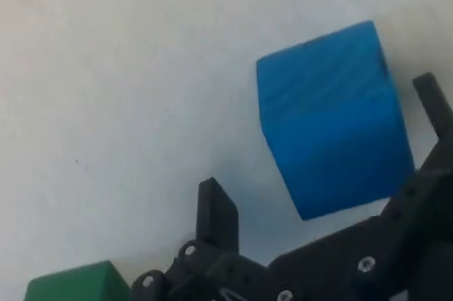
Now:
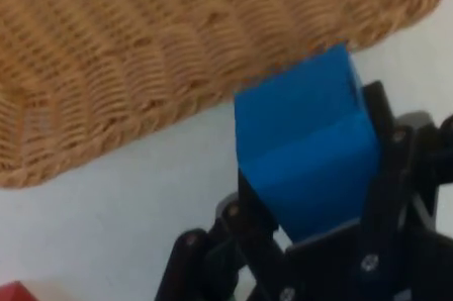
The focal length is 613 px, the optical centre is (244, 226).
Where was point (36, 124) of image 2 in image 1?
out of view
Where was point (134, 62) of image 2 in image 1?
out of view
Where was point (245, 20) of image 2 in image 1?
out of view
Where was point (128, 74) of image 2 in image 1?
out of view
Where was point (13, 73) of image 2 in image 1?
out of view
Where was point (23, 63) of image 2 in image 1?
out of view
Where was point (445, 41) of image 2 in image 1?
out of view
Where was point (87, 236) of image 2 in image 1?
out of view
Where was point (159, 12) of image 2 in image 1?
out of view
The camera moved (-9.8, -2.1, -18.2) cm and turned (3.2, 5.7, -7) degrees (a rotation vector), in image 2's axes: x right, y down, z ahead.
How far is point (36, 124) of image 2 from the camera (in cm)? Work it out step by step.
Match in image 1: out of view, so can't triangulate
Depth: about 37.2 cm
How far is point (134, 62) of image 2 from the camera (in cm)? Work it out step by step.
Match in image 1: out of view, so can't triangulate
Depth: about 35.3 cm
